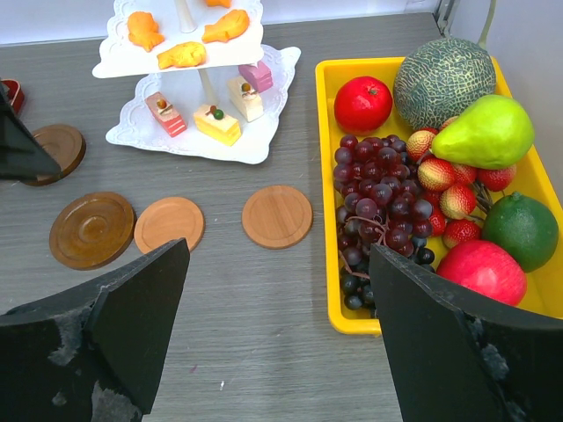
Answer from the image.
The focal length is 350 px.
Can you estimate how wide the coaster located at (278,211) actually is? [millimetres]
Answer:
roughly 87 millimetres
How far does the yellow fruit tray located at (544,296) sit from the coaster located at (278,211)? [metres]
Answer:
roughly 0.307 metres
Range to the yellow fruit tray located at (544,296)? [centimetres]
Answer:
roughly 36.3 centimetres
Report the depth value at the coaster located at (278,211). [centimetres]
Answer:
roughly 43.7 centimetres
